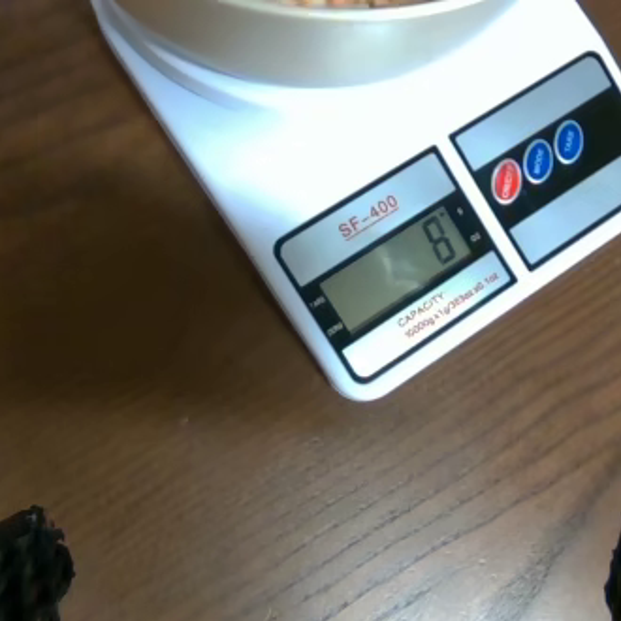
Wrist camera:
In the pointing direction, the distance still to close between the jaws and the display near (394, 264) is 0.124 meters.
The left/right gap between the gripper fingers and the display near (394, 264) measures 0.017 meters right.
